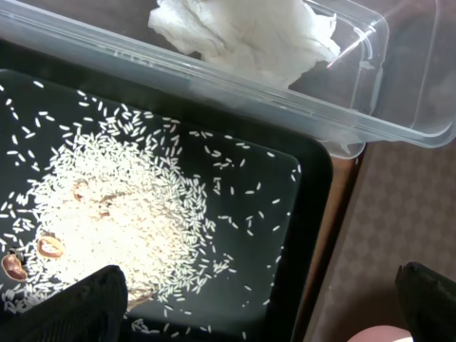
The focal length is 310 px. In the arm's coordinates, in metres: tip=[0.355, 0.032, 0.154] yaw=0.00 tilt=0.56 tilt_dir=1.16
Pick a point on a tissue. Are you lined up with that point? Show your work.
Tissue: at (260, 37)
Where the gripper would land: (211, 223)
Gap right in the picture ≈ 0.032 m
Gap up in the picture ≈ 0.143 m
Picture right, in the arm's axes = (cos(yaw), sin(yaw)) = (cos(0.00), sin(0.00)) = (1.000, 0.000)
Picture up, in the arm's axes = (-sin(yaw), cos(yaw)) = (0.000, 1.000)
Move = gap right × picture right + gap up × picture up = 0.032 × (1.000, 0.000) + 0.143 × (0.000, 1.000) = (0.032, 0.143) m
New position = tip + move = (0.355, 0.032) + (0.032, 0.143) = (0.387, 0.175) m
Distance to move = √(0.032² + 0.143²) = 0.147 m
Lined up (within 0.02 m)? 0.147 ≥ 0.02, so no
